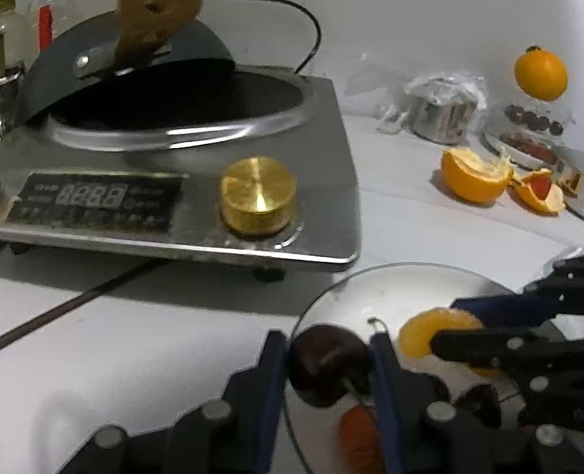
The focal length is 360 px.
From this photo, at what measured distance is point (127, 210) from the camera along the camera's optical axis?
19.3cm

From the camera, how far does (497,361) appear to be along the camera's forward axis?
0.429 ft

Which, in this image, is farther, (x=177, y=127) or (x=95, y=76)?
(x=95, y=76)

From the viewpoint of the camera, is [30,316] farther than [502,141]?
No

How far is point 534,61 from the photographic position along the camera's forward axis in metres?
0.433

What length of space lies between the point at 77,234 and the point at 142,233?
0.140ft

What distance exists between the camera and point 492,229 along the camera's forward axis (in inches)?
13.68

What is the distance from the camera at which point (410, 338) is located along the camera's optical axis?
6.85 inches

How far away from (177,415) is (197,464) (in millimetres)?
124

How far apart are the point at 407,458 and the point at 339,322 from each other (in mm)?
139

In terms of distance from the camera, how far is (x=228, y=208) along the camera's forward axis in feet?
0.565

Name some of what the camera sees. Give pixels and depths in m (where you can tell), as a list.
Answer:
- steel induction cooker (163,203): 0.198 m
- small steel pot (443,109): 0.508 m
- dark cherry (325,362): 0.103 m
- dark wok (133,62)
- thin dark stick (51,315): 0.204 m

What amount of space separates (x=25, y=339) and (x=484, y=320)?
0.287 m

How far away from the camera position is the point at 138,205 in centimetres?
19.5

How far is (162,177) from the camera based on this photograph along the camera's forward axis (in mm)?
212

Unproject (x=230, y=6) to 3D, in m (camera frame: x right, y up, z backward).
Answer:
(-0.108, 0.375, -0.497)

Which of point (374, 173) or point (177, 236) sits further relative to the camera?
point (374, 173)

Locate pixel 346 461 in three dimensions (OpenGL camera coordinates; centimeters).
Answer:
(2.2, -9.9, -13.5)
